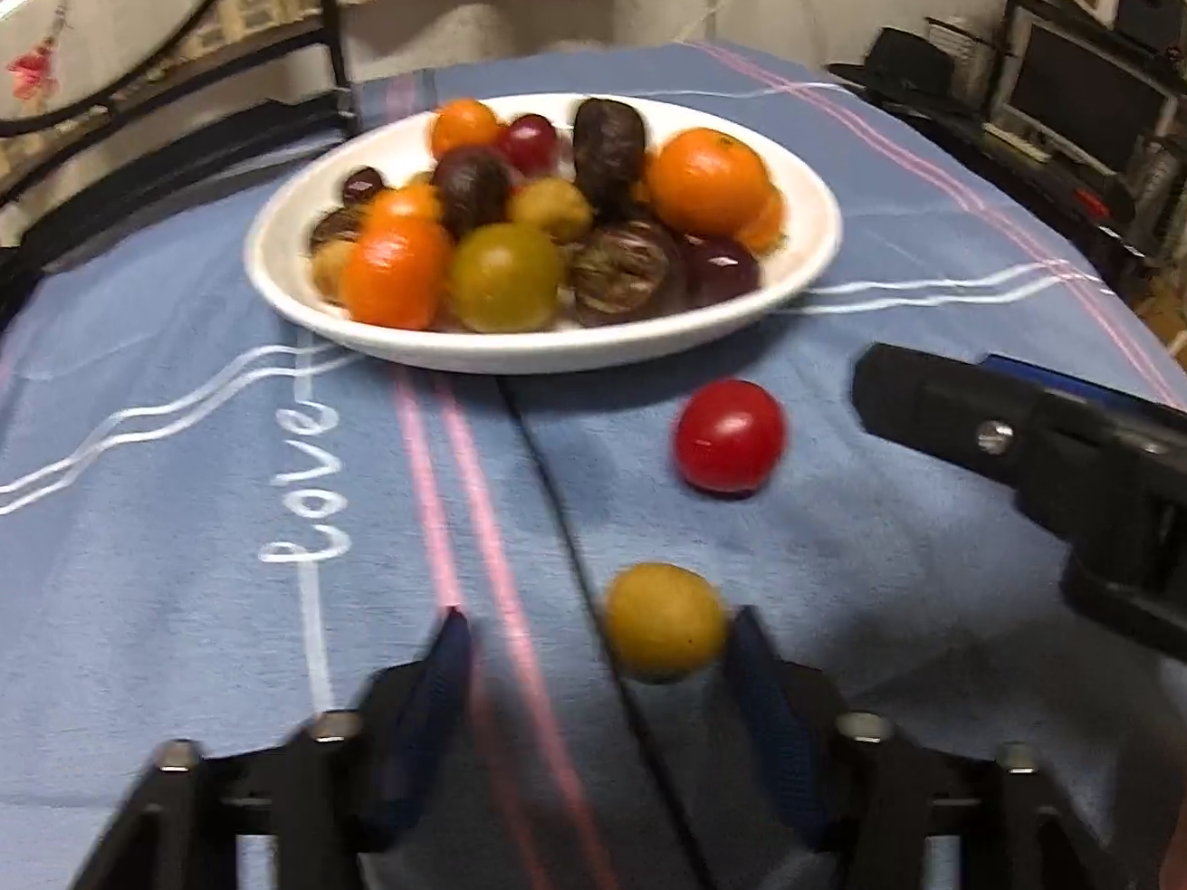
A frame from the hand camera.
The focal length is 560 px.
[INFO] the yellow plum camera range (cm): 10.7
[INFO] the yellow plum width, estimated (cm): 2.6
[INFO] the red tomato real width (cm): 3.0
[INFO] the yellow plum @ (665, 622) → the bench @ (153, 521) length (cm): 16.7
